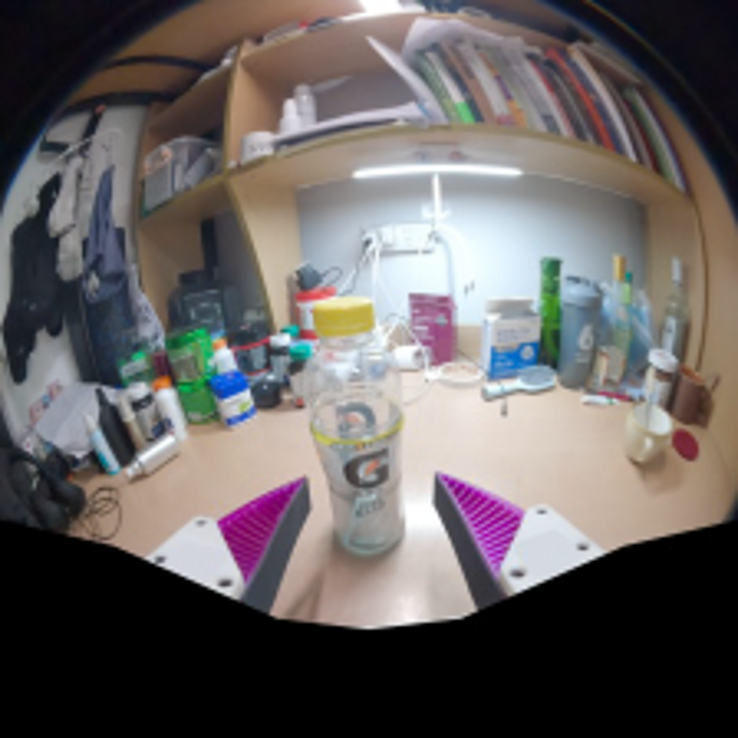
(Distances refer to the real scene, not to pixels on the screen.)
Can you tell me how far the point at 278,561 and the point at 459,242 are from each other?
0.784 metres

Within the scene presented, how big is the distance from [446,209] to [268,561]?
0.800 m

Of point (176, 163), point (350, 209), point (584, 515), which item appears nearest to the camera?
point (584, 515)

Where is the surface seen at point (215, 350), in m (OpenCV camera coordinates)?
(-0.314, -0.033, 0.524)

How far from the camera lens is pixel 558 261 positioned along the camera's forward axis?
48.3 cm

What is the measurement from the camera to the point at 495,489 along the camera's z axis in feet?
0.984

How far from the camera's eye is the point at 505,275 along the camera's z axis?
2.291 feet

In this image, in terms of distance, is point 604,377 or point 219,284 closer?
point 604,377

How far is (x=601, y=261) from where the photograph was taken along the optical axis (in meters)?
0.589

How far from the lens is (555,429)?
38.2cm

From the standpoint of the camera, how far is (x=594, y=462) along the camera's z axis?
0.961 ft

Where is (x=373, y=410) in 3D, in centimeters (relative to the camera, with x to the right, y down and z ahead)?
(0.2, 2.7, 18.1)

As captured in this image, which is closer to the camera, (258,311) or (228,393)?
(228,393)

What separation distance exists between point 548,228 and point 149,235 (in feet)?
3.681

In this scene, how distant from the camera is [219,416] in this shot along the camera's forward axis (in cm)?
50.9

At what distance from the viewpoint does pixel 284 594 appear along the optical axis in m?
0.193

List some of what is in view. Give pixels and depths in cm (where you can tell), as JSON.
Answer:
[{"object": "Gatorade bottle", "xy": [357, 436], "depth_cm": 18.4}, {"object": "wooden desk", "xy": [561, 462], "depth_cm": 31.3}, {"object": "white cup", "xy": [647, 439]}]

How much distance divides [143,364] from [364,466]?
0.570 meters
